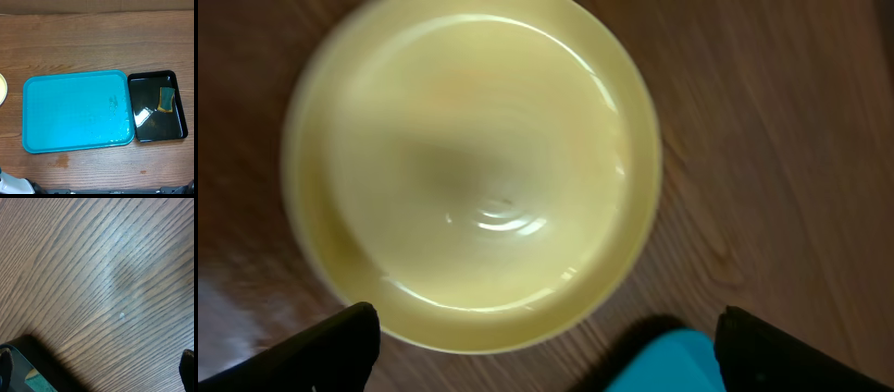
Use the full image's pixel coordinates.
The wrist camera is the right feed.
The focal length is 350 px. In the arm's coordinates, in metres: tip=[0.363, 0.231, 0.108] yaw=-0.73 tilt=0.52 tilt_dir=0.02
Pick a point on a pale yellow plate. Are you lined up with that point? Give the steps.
Pale yellow plate: pixel (474, 163)
Going straight down, the gripper lands at: (467, 236)
Gap right in the picture ~ 0.004 m
Gap up in the picture ~ 0.041 m
Picture right, in the arm's axes = (cos(yaw), sin(yaw)) = (cos(-0.73), sin(-0.73)) = (0.745, -0.667)
Picture up, in the arm's axes = (-sin(yaw), cos(yaw)) = (0.667, 0.745)
Move = gap right * picture right + gap up * picture up = 0.004 * (0.745, -0.667) + 0.041 * (0.667, 0.745) = (0.030, 0.028) m
Goal = tip + move = (0.363, 0.231) + (0.030, 0.028) = (0.393, 0.259) m
Length of the move = sqrt(0.030**2 + 0.028**2) = 0.041 m
Lined up (within 0.02 m)? 0.041 >= 0.02, so no
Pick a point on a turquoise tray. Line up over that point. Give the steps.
Turquoise tray: pixel (666, 365)
Going straight down, the gripper lands at: (467, 236)
Gap right in the picture ~ 0.148 m
Gap up in the picture ~ -0.112 m
Picture right, in the arm's axes = (cos(yaw), sin(yaw)) = (cos(-0.73), sin(-0.73)) = (0.745, -0.667)
Picture up, in the arm's axes = (-sin(yaw), cos(yaw)) = (0.667, 0.745)
Move = gap right * picture right + gap up * picture up = 0.148 * (0.745, -0.667) + (-0.112) * (0.667, 0.745) = (0.036, -0.182) m
Goal = tip + move = (0.363, 0.231) + (0.036, -0.182) = (0.399, 0.049) m
Length of the move = sqrt(0.036**2 + (-0.182)**2) = 0.186 m
Already lined up (within 0.02 m)? 0.186 >= 0.02, so no
